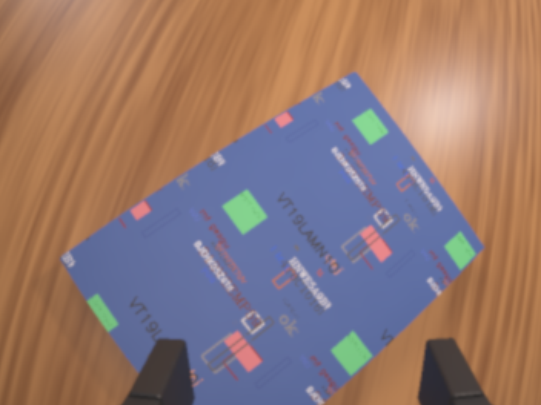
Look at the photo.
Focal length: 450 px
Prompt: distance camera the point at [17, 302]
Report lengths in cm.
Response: 18.3 cm

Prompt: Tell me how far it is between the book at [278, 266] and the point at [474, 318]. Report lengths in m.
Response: 0.120 m

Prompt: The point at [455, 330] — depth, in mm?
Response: 226 mm

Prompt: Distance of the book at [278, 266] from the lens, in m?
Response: 0.201 m

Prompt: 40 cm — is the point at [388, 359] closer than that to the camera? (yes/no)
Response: yes

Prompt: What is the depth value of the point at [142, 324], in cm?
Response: 18.2 cm

